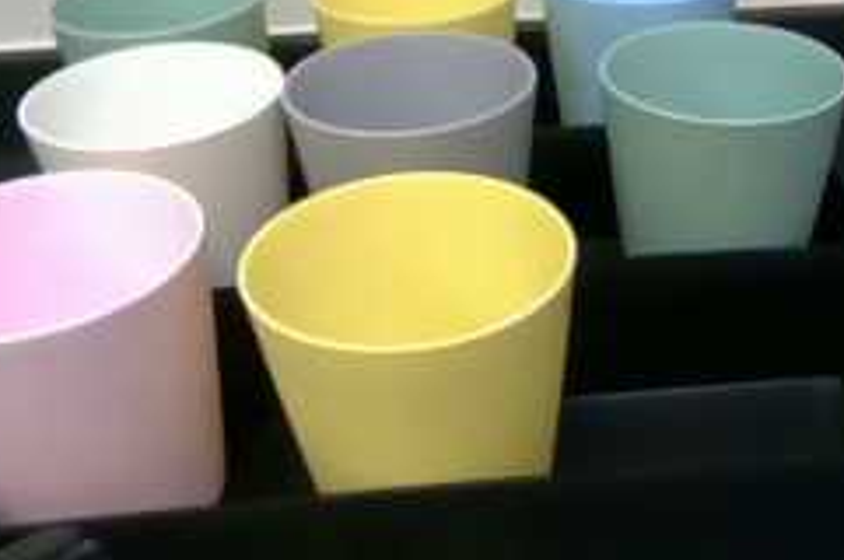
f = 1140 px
narrower than 5 centimeters, the yellow cup located at x=400, y=278?
Nope
The pink cup located at x=36, y=292 or the tray located at x=768, y=407, which one's closer?
The nearer one is the pink cup.
How far is the yellow cup located at x=400, y=278 away from the pink cup located at x=36, y=292?
Straight line: 9.2 centimeters.
Next: the yellow cup located at x=400, y=278 or the white cup located at x=162, y=110, which is closer to the camera?
Pretty sure it's the yellow cup.
How far is it from the white cup located at x=162, y=110 over to the tray located at x=768, y=407?
Approximately 21.1 centimeters.
